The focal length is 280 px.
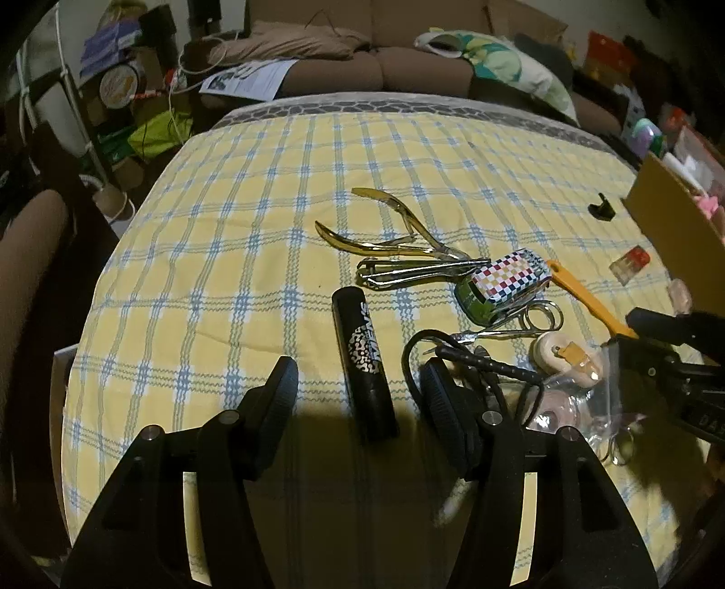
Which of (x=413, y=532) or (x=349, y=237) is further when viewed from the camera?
(x=349, y=237)

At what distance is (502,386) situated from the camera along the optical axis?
0.114 meters

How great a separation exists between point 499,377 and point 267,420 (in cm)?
10.1

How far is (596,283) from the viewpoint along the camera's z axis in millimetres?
151

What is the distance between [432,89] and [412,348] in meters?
0.917

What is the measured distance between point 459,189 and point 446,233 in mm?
56

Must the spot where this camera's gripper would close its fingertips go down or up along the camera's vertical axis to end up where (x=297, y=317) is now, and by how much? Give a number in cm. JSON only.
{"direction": "up", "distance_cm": 2.3}

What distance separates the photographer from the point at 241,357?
123 millimetres

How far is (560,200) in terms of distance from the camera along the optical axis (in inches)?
8.25

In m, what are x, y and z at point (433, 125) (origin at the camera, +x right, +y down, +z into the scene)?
(0.087, -0.197, 0.279)

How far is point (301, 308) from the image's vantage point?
5.44 inches

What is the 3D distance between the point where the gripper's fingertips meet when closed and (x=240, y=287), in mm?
77

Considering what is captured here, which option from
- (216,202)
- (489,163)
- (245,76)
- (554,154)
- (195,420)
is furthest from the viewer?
(245,76)

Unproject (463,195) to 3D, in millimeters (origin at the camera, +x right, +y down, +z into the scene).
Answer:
(79, -75, 195)

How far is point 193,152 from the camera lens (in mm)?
259

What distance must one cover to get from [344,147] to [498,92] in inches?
33.34

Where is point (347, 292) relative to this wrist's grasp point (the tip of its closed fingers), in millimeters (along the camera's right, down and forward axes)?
(-6, -35, 5)

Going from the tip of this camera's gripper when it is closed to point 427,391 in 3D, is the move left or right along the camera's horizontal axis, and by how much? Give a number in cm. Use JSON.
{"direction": "right", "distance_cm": 2.7}

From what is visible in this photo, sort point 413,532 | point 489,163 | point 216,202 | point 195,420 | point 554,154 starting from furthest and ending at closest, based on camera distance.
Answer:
point 554,154 → point 489,163 → point 216,202 → point 195,420 → point 413,532

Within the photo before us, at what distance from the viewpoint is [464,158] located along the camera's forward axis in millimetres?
232

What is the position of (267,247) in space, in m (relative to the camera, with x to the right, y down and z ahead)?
(-0.056, -0.028, 0.163)

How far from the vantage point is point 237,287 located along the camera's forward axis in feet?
0.477

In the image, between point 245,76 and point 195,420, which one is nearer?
point 195,420

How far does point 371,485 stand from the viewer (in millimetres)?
92

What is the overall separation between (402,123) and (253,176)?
18.0cm

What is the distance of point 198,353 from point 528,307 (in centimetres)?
17.8

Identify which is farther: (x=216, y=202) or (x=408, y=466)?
(x=216, y=202)
